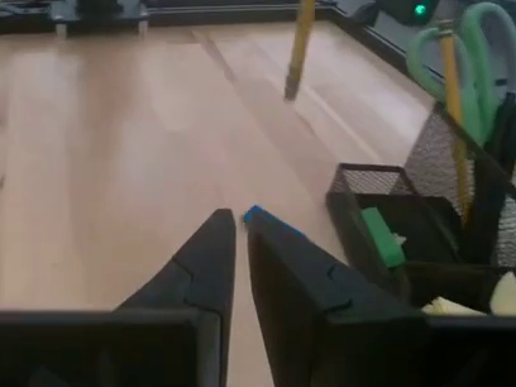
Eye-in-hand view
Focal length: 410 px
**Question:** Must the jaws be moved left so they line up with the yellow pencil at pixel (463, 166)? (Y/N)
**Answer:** N

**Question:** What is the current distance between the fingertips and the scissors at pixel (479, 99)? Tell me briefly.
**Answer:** Roughly 24.7 centimeters.

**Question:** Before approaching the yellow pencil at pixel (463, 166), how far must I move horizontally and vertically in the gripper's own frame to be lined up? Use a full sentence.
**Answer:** The gripper should go 15.8 centimeters to the right and 3.7 centimeters down.

